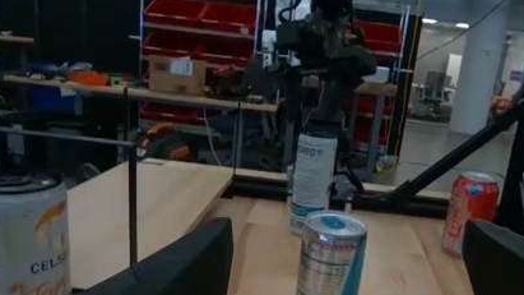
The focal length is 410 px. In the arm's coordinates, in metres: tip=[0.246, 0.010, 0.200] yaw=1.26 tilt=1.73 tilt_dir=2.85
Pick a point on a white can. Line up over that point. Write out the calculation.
White can: pixel (17, 203)
Spot straight below the gripper: below the picture
Gap right in the picture ≈ -0.202 m
Gap up in the picture ≈ 0.152 m
Picture right, in the arm's axes = (cos(yaw), sin(yaw)) = (cos(1.26), sin(1.26)) = (0.306, 0.952)
Picture up, in the arm's axes = (-sin(yaw), cos(yaw)) = (-0.952, 0.306)
Move = gap right × picture right + gap up × picture up = -0.202 × (0.306, 0.952) + 0.152 × (-0.952, 0.306) = (-0.207, -0.146) m
Goal = tip + move = (0.246, 0.010) + (-0.207, -0.146) = (0.039, -0.136) m
Length of the move = √((-0.207)² + (-0.146)²) = 0.253 m
Lined up to begin with (within 0.02 m)? 0.253 ≥ 0.02, so no
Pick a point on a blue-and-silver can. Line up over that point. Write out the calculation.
Blue-and-silver can: pixel (334, 231)
Spot straight below the gripper: below the picture
Gap right in the picture ≈ 0.009 m
Gap up in the picture ≈ 0.199 m
Picture right, in the arm's axes = (cos(yaw), sin(yaw)) = (cos(1.26), sin(1.26)) = (0.306, 0.952)
Picture up, in the arm's axes = (-sin(yaw), cos(yaw)) = (-0.952, 0.306)
Move = gap right × picture right + gap up × picture up = 0.009 × (0.306, 0.952) + 0.199 × (-0.952, 0.306) = (-0.187, 0.069) m
Goal = tip + move = (0.246, 0.010) + (-0.187, 0.069) = (0.059, 0.079) m
Length of the move = √((-0.187)² + 0.069²) = 0.199 m
Lined up to begin with (within 0.02 m)? 0.199 ≥ 0.02, so no
